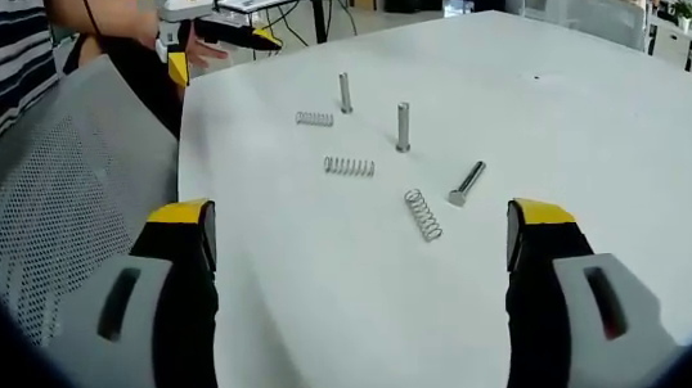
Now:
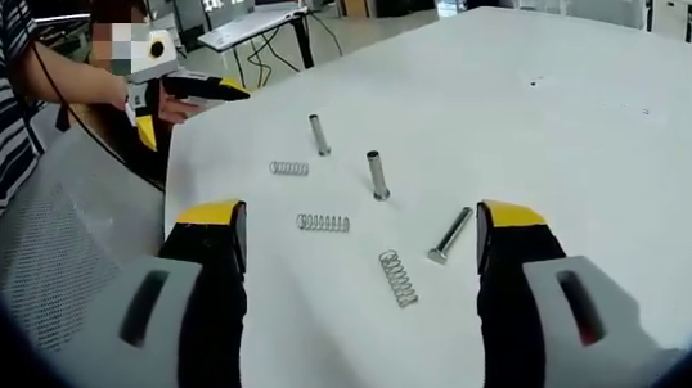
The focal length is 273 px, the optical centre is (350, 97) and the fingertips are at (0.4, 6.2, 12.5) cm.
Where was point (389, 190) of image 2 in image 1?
[409, 145]
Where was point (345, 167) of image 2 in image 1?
[367, 123]
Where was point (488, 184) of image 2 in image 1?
[496, 154]
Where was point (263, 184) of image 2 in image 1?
[287, 131]
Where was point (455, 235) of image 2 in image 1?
[472, 181]
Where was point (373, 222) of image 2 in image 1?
[395, 170]
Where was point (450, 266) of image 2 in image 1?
[468, 210]
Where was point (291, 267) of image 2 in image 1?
[318, 203]
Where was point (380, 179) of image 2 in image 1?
[405, 131]
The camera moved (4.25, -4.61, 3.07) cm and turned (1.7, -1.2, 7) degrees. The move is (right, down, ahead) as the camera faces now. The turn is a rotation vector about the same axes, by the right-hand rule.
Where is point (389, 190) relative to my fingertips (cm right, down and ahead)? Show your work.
In image 1: (409, 145)
Lens distortion: too large to triangulate
Depth ≈ 28.1 cm
Right of the camera ≈ 4.2 cm
Down from the camera ≈ 10.1 cm
Offset = (right, down, depth) - fingertips = (4.2, 10.1, 28.1) - (0.4, 6.2, 12.5) = (3.8, 3.9, 15.6) cm
Would the fingertips close on that exact spot? no
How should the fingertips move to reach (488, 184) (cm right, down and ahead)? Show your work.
In image 1: (496, 154)
Lens distortion: too large to triangulate
Depth ≈ 25.9 cm
Right of the camera ≈ 14.9 cm
Down from the camera ≈ 9.4 cm
Offset = (right, down, depth) - fingertips = (14.9, 9.4, 25.9) - (0.4, 6.2, 12.5) = (14.5, 3.2, 13.4) cm
Would the fingertips close on that exact spot? no
